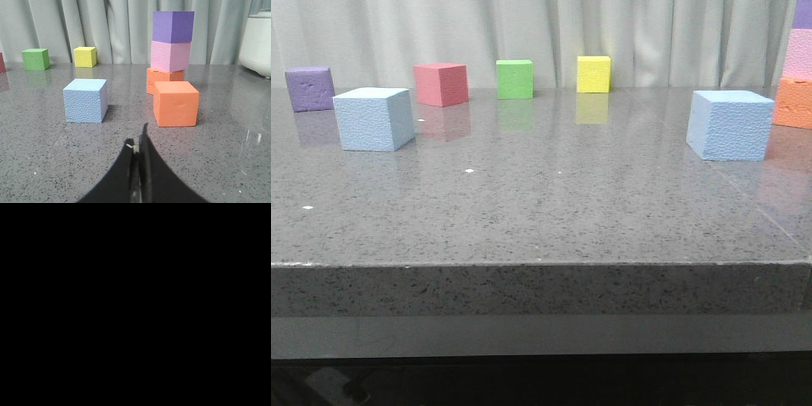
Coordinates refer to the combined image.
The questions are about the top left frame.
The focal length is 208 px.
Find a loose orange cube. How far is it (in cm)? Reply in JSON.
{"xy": [176, 103], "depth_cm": 32.9}
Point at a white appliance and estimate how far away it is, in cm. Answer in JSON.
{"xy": [256, 42], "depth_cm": 59.4}
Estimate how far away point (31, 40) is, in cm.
75.1
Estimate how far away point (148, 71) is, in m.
0.47
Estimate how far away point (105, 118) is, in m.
0.37
